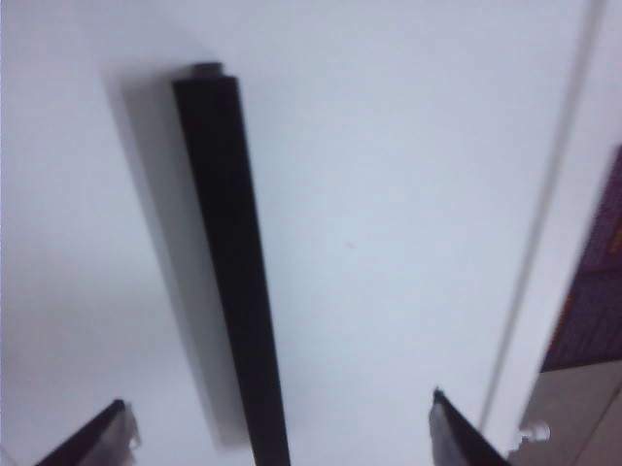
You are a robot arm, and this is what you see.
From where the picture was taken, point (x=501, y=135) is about 12 cm away.
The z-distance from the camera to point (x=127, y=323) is 14 cm.
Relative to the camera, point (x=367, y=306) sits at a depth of 15 cm.
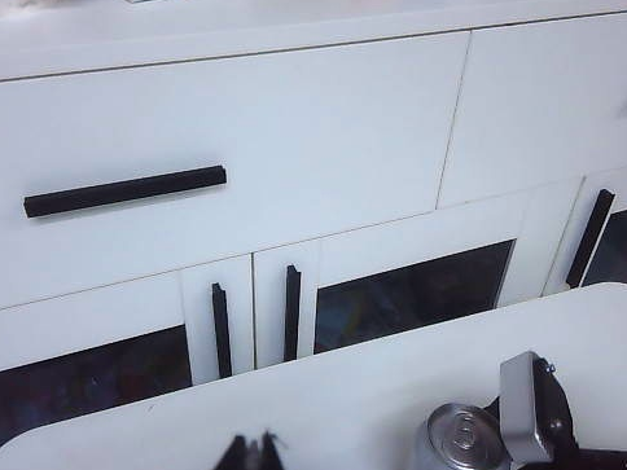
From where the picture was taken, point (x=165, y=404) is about 55 cm away.
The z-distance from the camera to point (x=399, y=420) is 55 cm.
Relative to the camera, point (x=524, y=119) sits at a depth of 59 cm.
